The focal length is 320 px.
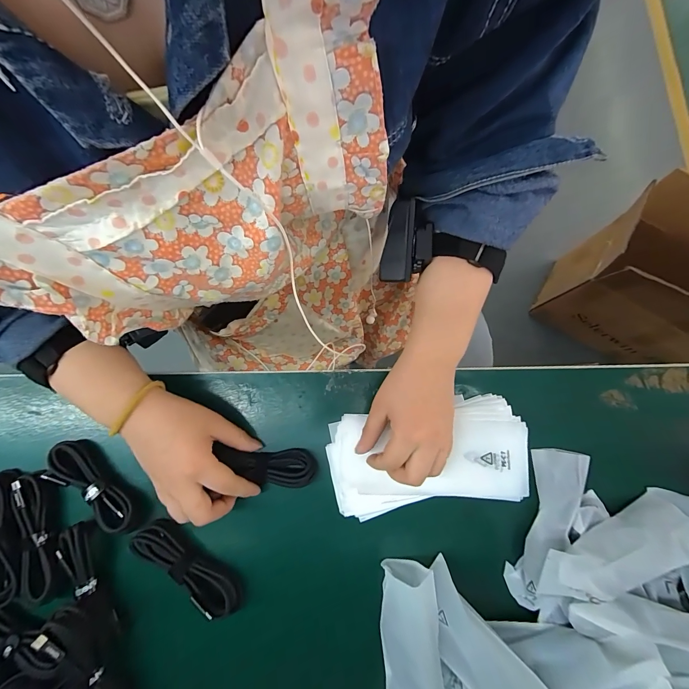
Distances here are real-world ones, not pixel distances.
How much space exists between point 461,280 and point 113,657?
1.474 ft

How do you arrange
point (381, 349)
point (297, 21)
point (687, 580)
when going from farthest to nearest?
1. point (381, 349)
2. point (687, 580)
3. point (297, 21)

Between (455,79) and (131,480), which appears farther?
(131,480)

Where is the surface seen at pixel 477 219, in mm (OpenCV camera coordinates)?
(103, -97, 245)

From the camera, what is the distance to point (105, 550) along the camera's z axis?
1.014 feet

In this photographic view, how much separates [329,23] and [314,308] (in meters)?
0.25

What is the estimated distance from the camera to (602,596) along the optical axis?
25.1 cm

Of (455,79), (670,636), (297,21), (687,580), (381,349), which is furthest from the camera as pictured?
(381,349)

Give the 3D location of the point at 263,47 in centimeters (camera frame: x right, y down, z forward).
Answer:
(-3.5, -12.7, 13.5)

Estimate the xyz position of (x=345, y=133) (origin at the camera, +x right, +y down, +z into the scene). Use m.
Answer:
(0.000, -0.114, 0.172)

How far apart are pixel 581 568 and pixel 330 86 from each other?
368 mm

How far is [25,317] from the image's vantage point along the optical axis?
0.25 metres

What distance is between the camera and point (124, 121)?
0.14 meters

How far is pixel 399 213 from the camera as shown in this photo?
0.906 ft

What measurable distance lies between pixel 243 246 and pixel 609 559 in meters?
0.37

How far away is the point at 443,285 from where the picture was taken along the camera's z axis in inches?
10.62

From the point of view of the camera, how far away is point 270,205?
181mm

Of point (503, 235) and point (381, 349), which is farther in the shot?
point (381, 349)

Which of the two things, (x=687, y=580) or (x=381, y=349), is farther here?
(x=381, y=349)

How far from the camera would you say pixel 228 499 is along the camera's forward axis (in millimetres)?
299

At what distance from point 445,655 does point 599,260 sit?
0.96m

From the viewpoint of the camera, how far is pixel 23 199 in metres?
0.15

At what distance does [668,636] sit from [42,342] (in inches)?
21.14
